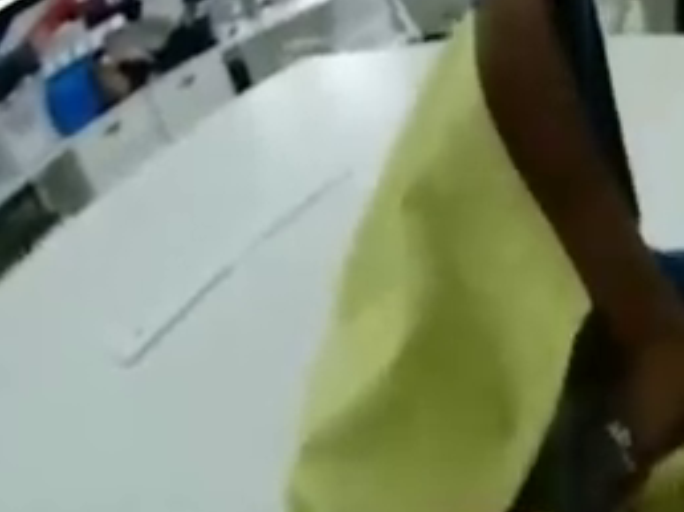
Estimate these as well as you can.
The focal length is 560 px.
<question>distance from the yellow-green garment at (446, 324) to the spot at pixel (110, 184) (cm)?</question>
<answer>About 235.5 cm, straight-line.</answer>
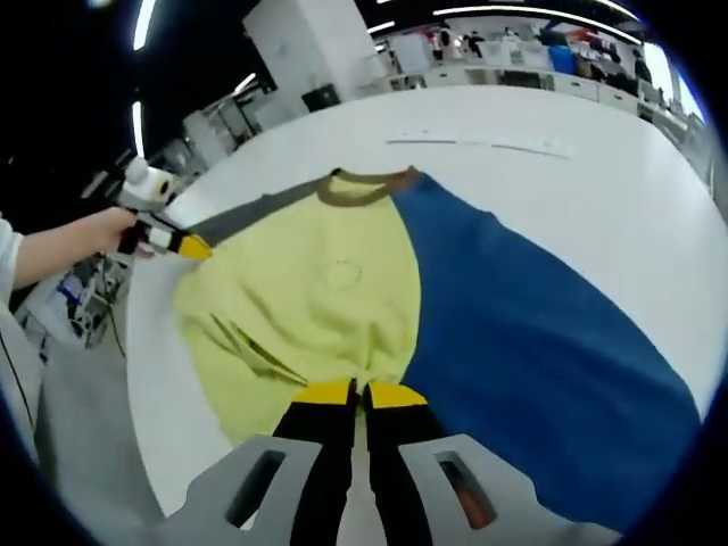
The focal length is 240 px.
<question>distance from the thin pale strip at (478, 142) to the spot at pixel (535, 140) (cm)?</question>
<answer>About 9.1 cm, straight-line.</answer>
